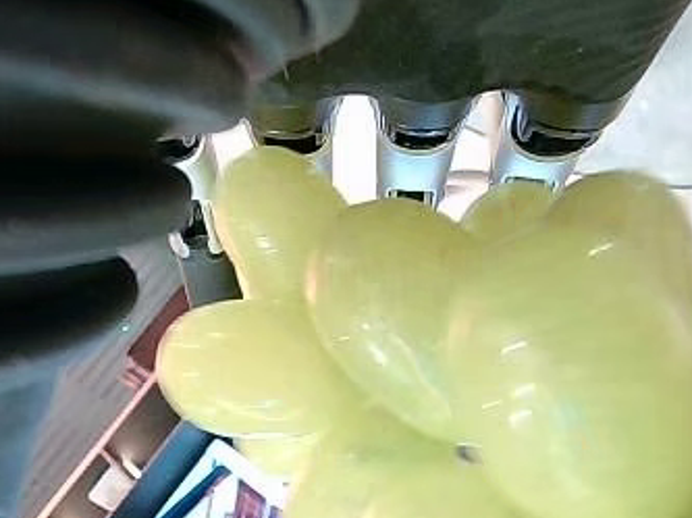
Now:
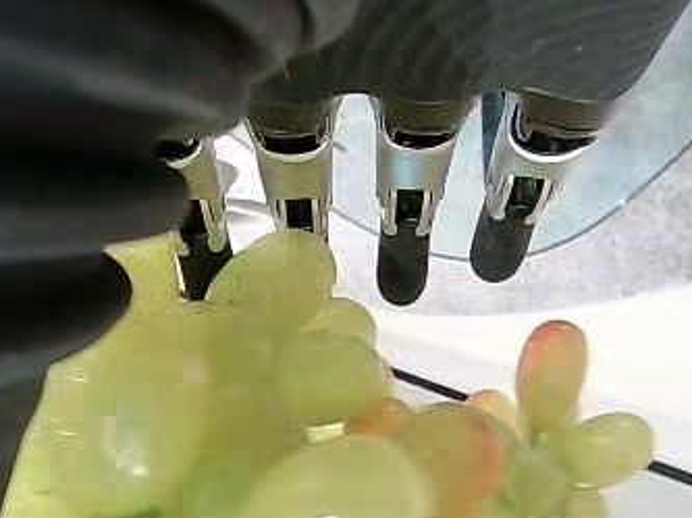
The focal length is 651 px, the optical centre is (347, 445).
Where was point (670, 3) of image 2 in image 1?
on the gripper
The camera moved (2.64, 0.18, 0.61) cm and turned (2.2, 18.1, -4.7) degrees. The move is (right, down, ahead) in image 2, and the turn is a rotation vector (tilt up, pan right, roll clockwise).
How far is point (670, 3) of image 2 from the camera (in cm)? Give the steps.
Match in image 1: it moves with the camera, so can't triangulate
Depth ≈ 8.1 cm
